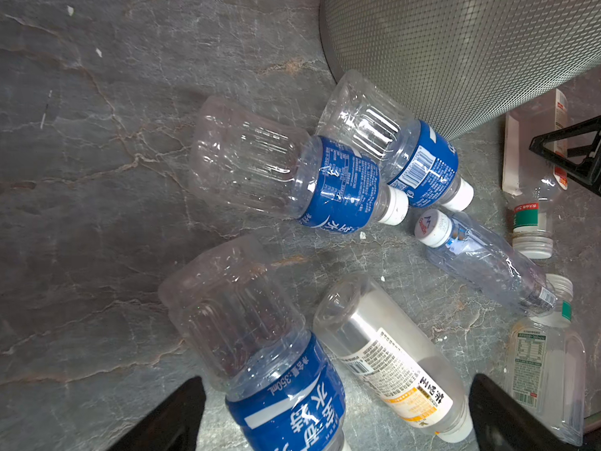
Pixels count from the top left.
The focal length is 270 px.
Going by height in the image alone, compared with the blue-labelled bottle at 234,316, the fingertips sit lower.
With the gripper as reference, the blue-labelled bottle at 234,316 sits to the left.
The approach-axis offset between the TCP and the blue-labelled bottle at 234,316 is 2 inches.
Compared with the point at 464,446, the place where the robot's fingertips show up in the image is higher.
